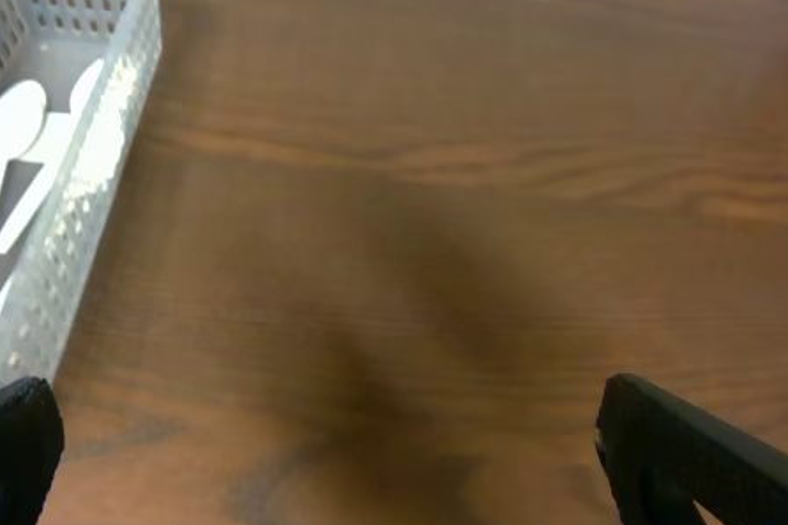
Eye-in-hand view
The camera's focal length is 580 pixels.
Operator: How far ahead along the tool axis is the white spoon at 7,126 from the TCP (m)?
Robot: About 0.29 m
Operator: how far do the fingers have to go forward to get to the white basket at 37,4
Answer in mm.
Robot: About 366 mm
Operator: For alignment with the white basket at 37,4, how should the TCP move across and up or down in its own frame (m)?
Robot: Left 0.21 m and up 0.04 m
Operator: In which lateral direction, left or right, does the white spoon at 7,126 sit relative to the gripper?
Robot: Left
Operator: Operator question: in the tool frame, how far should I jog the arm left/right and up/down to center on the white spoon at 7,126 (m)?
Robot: Left 0.21 m and down 0.03 m
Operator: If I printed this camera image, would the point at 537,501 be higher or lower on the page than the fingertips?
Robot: Lower
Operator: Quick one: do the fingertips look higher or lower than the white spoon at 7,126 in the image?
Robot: Lower
